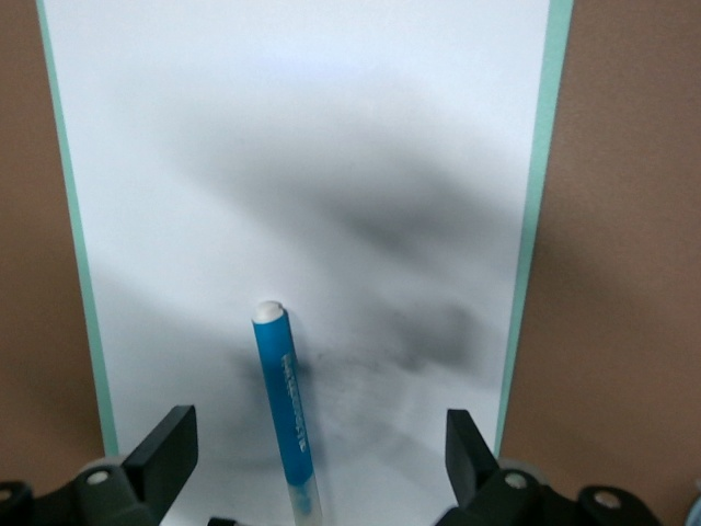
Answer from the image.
If I'm looking through this camera, how far away is the point at <171, 284>? (in mm) Use a full sentence.

Seen from the camera, the point at <171, 284> lies at a depth of 215 millimetres.

If I'm looking through this camera, how far away is the point at <659, 316>? (in mm) Use a full sentence.

Seen from the camera, the point at <659, 316> lies at a depth of 189 millimetres.

If I'm looking through this camera, how far away is the point at <527, 134>? (in mm) Use a full sentence.

Seen from the camera, the point at <527, 134> lies at a depth of 174 millimetres.

If I'm looking through this camera, how far away is the point at <219, 194>? (in mm) Use a full sentence.

Seen from the camera, the point at <219, 194> lies at a depth of 198 millimetres.

